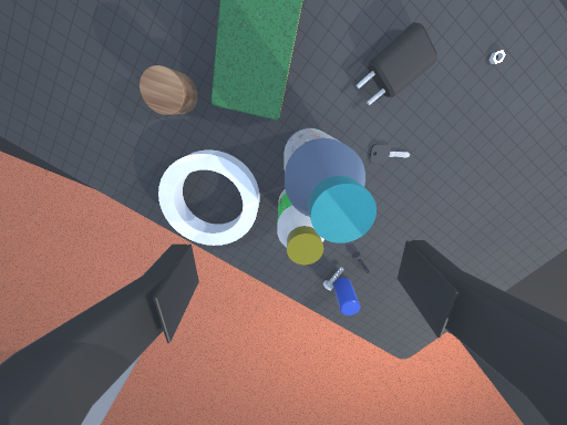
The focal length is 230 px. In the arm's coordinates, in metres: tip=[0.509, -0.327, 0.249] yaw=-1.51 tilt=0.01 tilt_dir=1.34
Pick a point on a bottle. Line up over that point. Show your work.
Bottle: pixel (298, 234)
Going straight down, the gripper lands at: (289, 174)
Error right in the image ≈ 0.004 m
Error up in the image ≈ -0.020 m
Image right, in the arm's axes = (cos(yaw), sin(yaw)) = (cos(-1.51), sin(-1.51)) = (0.061, -0.998)
Image up, in the arm's axes = (-sin(yaw), cos(yaw)) = (0.998, 0.061)
Move = error right * image right + error up * image up = 0.004 * (0.061, -0.998) + (-0.020) * (0.998, 0.061) = (-0.020, -0.005) m
New position = tip + move = (0.509, -0.327) + (-0.020, -0.005) = (0.489, -0.332) m
Distance to move = sqrt((-0.020)^2 + (-0.005)^2) = 0.021 m
Lined up before moving (within 0.02 m)? 0.021 >= 0.02, so no
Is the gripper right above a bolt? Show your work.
Bolt: pixel (357, 256)
Going straight down, the gripper lands at: (289, 174)
Error right in the image ≈ 0.089 m
Error up in the image ≈ -0.108 m
Image right, in the arm's axes = (cos(yaw), sin(yaw)) = (cos(-1.51), sin(-1.51)) = (0.061, -0.998)
Image up, in the arm's axes = (-sin(yaw), cos(yaw)) = (0.998, 0.061)
Move = error right * image right + error up * image up = 0.089 * (0.061, -0.998) + (-0.108) * (0.998, 0.061) = (-0.102, -0.095) m
New position = tip + move = (0.509, -0.327) + (-0.102, -0.095) = (0.407, -0.422) m
Distance to move = sqrt((-0.102)^2 + (-0.095)^2) = 0.139 m
Lined up (within 0.02 m)? 0.139 >= 0.02, so no
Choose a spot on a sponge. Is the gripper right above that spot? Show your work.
Sponge: pixel (254, 54)
Going straight down, the gripper lands at: (289, 174)
Error right in the image ≈ -0.031 m
Error up in the image ≈ 0.111 m
Image right, in the arm's axes = (cos(yaw), sin(yaw)) = (cos(-1.51), sin(-1.51)) = (0.061, -0.998)
Image up, in the arm's axes = (-sin(yaw), cos(yaw)) = (0.998, 0.061)
Move = error right * image right + error up * image up = -0.031 * (0.061, -0.998) + 0.111 * (0.998, 0.061) = (0.109, 0.038) m
New position = tip + move = (0.509, -0.327) + (0.109, 0.038) = (0.618, -0.289) m
Distance to move = sqrt(0.109^2 + 0.038^2) = 0.115 m
Lined up (within 0.02 m)? 0.115 >= 0.02, so no
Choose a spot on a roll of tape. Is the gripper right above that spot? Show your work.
Roll of tape: pixel (191, 220)
Going straight down, the gripper lands at: (289, 174)
Error right in the image ≈ -0.118 m
Error up in the image ≈ -0.052 m
Image right, in the arm's axes = (cos(yaw), sin(yaw)) = (cos(-1.51), sin(-1.51)) = (0.061, -0.998)
Image up, in the arm's axes = (-sin(yaw), cos(yaw)) = (0.998, 0.061)
Move = error right * image right + error up * image up = -0.118 * (0.061, -0.998) + (-0.052) * (0.998, 0.061) = (-0.059, 0.115) m
New position = tip + move = (0.509, -0.327) + (-0.059, 0.115) = (0.450, -0.212) m
Distance to move = sqrt((-0.059)^2 + 0.115^2) = 0.129 m
Lined up (within 0.02 m)? 0.129 >= 0.02, so no
